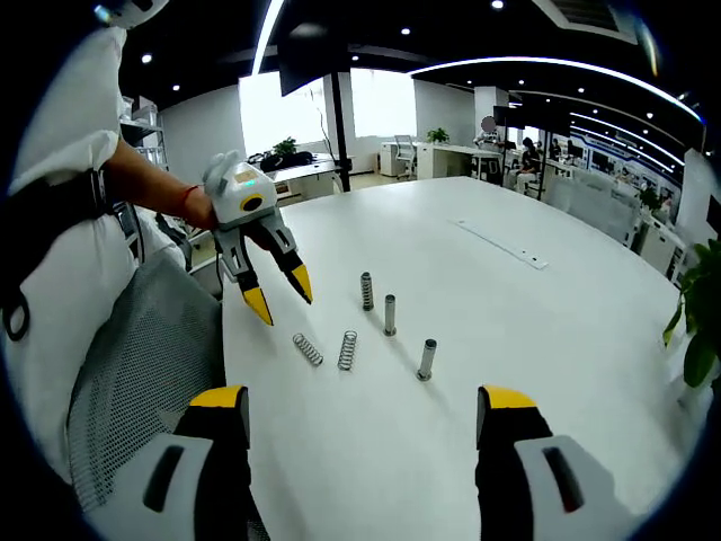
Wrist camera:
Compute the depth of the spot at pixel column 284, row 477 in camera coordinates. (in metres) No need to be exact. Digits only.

0.15

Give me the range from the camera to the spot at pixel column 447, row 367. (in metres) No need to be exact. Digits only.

0.25

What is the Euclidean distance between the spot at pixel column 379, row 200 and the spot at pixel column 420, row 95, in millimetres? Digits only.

5476

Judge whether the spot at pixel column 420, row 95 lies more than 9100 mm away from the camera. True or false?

false

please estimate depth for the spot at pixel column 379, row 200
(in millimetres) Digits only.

790

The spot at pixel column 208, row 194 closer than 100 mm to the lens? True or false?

false

